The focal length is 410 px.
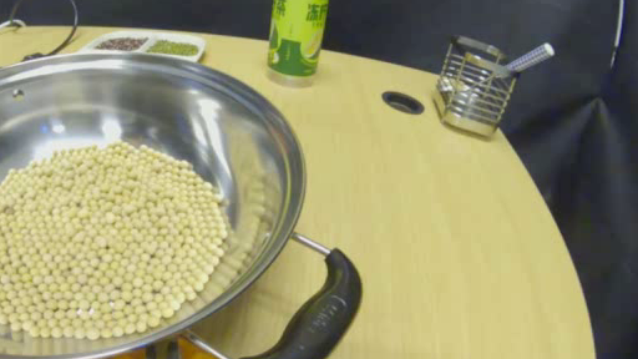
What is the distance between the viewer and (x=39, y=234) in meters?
0.190

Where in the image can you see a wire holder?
[472,84]

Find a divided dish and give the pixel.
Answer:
(140, 44)

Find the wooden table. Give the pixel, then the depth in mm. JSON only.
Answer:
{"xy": [451, 258], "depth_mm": 294}

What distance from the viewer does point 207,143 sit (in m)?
0.260

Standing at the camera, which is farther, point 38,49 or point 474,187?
point 38,49

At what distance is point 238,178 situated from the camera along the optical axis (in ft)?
0.803

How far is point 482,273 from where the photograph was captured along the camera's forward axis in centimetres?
28.8

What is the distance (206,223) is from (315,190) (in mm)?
115

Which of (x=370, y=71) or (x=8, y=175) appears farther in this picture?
(x=370, y=71)

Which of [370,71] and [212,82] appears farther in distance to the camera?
[370,71]

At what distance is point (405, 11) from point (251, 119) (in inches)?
22.76

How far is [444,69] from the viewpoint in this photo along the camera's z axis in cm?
50.9

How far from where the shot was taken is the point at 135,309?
6.99 inches

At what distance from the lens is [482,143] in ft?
1.539

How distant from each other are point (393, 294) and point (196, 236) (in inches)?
5.34

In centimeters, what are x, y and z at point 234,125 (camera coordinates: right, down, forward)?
(-5.3, -4.0, 25.1)

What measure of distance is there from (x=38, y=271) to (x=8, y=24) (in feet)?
2.099

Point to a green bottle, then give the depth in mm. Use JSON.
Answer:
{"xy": [298, 9], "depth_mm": 413}

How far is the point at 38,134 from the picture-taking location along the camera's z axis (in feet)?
0.782

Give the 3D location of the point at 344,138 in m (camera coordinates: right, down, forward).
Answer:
(0.027, -0.045, 0.400)
